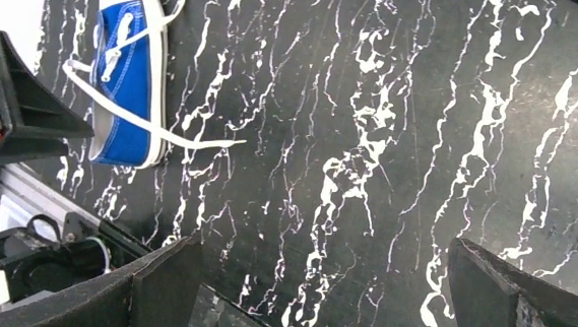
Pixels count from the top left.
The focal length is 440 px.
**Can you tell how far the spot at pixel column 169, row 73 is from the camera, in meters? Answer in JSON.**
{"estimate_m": 0.601}

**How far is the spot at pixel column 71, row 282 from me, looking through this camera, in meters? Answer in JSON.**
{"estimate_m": 0.602}

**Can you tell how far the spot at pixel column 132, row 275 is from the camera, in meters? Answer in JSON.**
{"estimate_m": 0.109}

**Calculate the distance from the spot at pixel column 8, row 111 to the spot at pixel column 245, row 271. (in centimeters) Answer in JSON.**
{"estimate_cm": 28.3}

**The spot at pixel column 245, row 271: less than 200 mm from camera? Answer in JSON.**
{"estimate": false}

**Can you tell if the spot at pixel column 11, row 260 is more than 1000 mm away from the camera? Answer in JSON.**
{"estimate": false}

